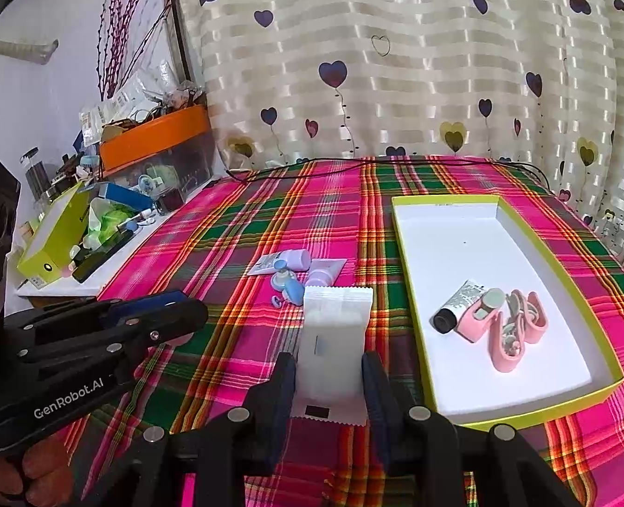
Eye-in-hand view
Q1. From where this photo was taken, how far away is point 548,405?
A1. Looks like 12.3 centimetres.

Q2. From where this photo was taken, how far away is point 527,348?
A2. Looks like 16.7 centimetres.

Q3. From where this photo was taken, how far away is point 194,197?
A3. Looks like 63.3 centimetres.

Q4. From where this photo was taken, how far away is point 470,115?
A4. Looks like 52.6 centimetres.

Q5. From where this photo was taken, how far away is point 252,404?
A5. Looks like 8.2 centimetres.

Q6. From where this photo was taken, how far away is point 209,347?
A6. Looks like 23.8 centimetres.

